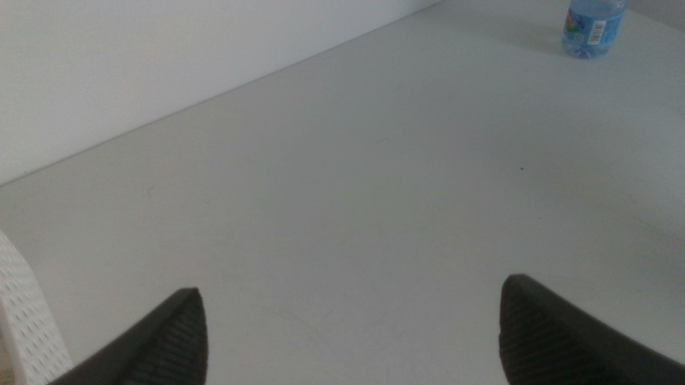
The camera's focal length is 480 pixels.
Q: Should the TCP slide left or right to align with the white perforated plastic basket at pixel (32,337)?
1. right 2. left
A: 2
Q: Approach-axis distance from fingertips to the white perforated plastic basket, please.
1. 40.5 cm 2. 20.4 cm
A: 2
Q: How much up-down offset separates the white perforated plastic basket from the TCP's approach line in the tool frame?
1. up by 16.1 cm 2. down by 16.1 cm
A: 2
